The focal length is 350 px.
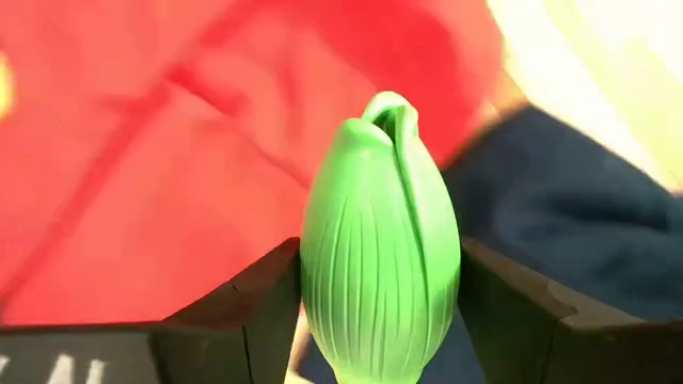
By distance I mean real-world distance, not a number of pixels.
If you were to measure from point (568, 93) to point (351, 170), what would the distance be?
0.15 meters

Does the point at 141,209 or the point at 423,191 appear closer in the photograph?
the point at 423,191

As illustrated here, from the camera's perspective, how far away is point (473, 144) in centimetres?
17.3

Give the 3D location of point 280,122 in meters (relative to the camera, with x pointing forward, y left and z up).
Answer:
(0.187, 0.037, 0.038)

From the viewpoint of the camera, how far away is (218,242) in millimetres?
210

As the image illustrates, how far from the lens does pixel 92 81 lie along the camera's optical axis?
0.18m

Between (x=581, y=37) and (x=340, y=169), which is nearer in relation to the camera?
(x=340, y=169)

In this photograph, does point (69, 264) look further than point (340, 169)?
Yes

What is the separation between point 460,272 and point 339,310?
34 millimetres

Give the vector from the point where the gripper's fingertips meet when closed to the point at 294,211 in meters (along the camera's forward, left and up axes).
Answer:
(0.090, 0.042, 0.007)

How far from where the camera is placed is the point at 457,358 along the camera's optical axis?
0.19 meters

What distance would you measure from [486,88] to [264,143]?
0.379 ft

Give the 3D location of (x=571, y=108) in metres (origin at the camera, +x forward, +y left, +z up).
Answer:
(0.173, -0.112, 0.042)

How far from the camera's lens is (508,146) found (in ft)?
0.54

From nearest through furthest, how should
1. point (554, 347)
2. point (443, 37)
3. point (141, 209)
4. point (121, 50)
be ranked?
point (554, 347)
point (443, 37)
point (121, 50)
point (141, 209)

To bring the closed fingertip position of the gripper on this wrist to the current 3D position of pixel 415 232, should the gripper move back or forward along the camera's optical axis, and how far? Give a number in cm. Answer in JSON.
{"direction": "back", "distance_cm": 3.0}

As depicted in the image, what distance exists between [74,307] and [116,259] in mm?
51

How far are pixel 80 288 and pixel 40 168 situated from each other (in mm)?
81

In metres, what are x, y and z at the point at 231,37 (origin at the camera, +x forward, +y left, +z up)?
(0.184, 0.063, 0.083)

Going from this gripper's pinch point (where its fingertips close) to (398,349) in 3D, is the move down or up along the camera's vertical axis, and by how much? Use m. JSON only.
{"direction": "down", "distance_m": 0.020}

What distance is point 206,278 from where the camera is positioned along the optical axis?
0.22m

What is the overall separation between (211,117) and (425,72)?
0.12 m

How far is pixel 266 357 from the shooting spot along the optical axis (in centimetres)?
7.1

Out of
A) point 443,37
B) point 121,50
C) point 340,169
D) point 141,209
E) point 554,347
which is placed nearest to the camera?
point 554,347

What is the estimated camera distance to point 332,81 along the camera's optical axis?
182 millimetres

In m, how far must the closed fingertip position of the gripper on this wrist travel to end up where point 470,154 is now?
0.09

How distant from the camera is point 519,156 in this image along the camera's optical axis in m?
0.16
